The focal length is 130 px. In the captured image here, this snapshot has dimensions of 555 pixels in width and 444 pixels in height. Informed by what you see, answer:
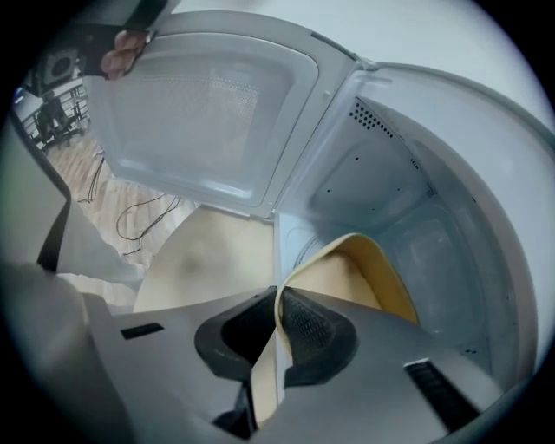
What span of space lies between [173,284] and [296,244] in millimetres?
189

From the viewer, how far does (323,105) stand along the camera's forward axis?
9.2 cm

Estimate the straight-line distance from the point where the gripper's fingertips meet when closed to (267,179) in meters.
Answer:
0.128

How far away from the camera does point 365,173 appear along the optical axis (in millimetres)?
157

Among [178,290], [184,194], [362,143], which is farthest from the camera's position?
[184,194]

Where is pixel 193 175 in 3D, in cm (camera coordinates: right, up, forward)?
(-12.3, 6.7, 16.6)

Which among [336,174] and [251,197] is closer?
[336,174]

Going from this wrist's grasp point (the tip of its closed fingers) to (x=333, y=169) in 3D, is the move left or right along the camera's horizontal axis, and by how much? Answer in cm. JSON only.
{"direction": "right", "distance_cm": 7.5}

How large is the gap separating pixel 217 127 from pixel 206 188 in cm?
9.7

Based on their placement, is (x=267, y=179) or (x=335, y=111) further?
(x=267, y=179)

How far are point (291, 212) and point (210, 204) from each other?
0.459 feet

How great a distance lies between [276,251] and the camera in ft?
0.623

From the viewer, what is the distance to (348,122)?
0.318 ft

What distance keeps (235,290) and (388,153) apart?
28.0cm

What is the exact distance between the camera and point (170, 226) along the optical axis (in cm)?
84.9

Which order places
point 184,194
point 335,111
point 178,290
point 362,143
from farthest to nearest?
1. point 184,194
2. point 178,290
3. point 362,143
4. point 335,111

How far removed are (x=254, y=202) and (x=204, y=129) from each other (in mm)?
123

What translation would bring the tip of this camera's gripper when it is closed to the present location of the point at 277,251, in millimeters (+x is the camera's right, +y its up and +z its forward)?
(5, 10, 79)

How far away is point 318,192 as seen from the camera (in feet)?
0.602

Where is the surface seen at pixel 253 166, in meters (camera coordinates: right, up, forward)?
(-0.032, 0.070, 0.158)

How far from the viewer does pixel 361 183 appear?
0.172 metres

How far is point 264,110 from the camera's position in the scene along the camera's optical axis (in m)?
0.104

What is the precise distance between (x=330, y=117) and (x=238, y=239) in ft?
0.689

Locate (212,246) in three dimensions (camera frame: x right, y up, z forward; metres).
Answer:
(-0.105, -0.040, 0.195)

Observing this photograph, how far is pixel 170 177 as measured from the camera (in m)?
0.163

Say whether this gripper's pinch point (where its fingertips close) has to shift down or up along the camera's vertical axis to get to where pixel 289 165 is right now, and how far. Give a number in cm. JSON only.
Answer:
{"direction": "up", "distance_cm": 12.1}

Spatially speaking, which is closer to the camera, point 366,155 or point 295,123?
point 295,123
